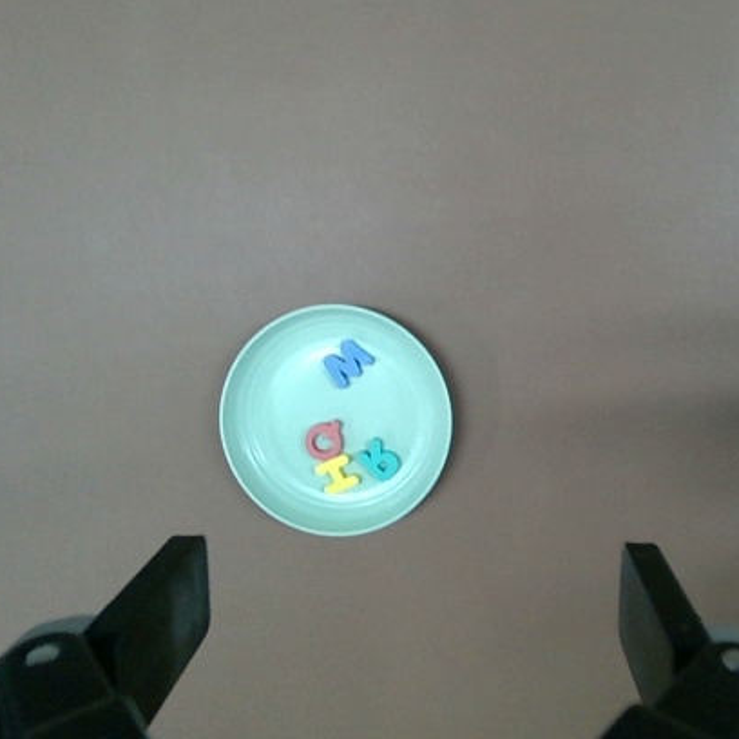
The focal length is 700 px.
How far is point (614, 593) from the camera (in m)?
0.625
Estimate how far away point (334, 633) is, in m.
0.634
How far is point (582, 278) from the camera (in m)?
0.611
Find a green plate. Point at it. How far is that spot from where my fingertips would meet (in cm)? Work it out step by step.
Where the fingertips would meet: pixel (416, 577), depth ~ 16.4 cm
Green plate: pixel (335, 399), depth ~ 61.8 cm
Forward = object depth - fingertip depth = 61.8 - 16.4 = 45.4 cm
Right of the fingertips ~ -9.9 cm
Down from the fingertips ~ 1.5 cm
Straight-line distance = sqrt(forward**2 + right**2 + down**2) = sqrt(45.4**2 + (-9.9)**2 + 1.5**2) = 46.5 cm
